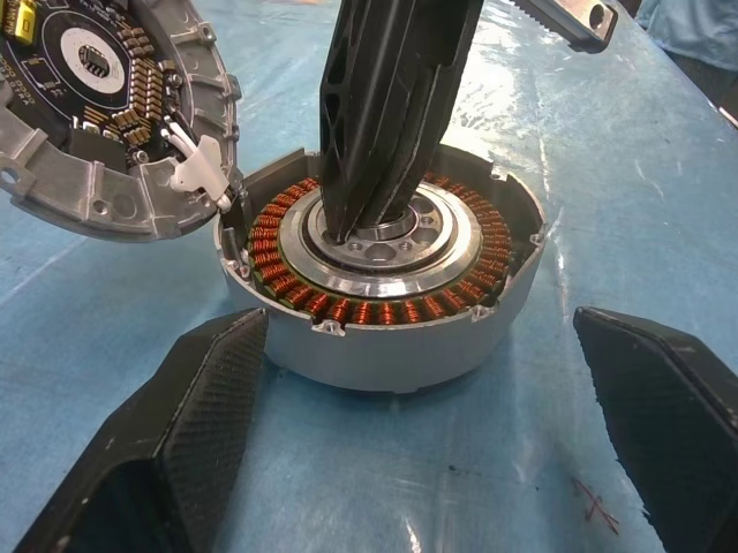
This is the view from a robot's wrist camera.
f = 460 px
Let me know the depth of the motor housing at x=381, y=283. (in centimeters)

approx. 11.2 centimeters

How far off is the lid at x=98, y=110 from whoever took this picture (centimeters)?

approx. 10.1 centimeters

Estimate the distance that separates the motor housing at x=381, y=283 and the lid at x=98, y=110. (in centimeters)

approx. 7.7 centimeters

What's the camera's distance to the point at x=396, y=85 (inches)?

approx. 3.8 inches

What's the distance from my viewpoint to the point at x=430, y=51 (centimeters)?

approx. 9.6 centimeters

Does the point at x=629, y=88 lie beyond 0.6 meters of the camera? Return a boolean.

false

